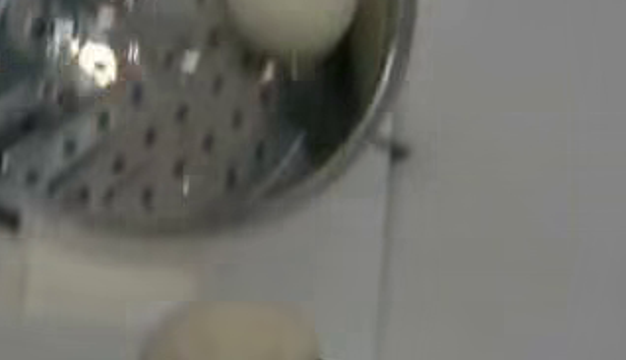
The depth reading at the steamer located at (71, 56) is 32.8 centimetres.
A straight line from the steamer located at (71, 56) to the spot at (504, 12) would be 51.2 centimetres long.
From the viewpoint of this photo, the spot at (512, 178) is 70.4 centimetres away.
